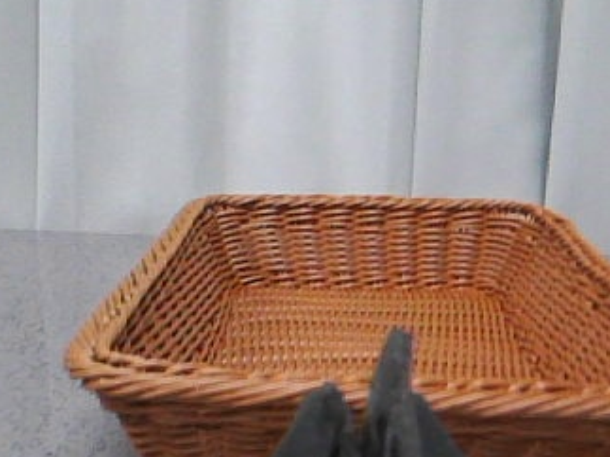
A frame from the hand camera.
**The spot at pixel (420, 227) to the brown wicker basket near (457, 323), how far in cm? Format: JSON**
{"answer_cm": 9.6}

**I'd like the distance from the camera to the brown wicker basket near (457, 323). Use cm. Format: JSON**
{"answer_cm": 55.5}

**Measure how far the spot at pixel (84, 70) and the spot at pixel (490, 422) are from each other. Use cm. Format: JSON**
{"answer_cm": 57.0}

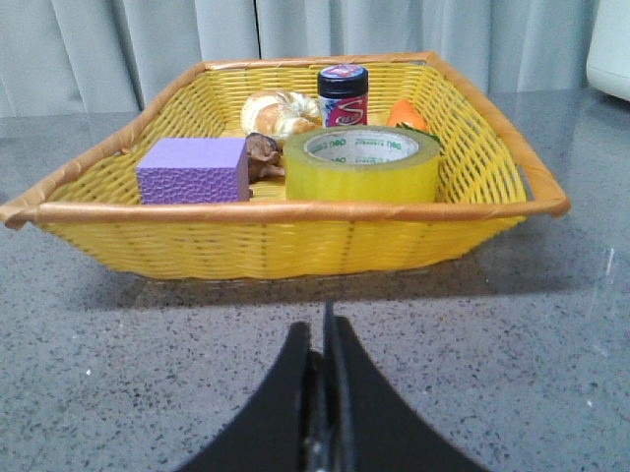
**The bread roll near (279, 110) to the yellow basket near (284, 237), how far in cm? Format: JSON**
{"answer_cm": 25.4}

**I'd like the distance from the camera to the spot at pixel (400, 400). Use cm. Format: JSON**
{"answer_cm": 7.9}

**Measure how far the spot at pixel (63, 441) and the purple sponge block near (191, 168) are from each other. Use cm. Format: JSON**
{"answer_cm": 15.5}

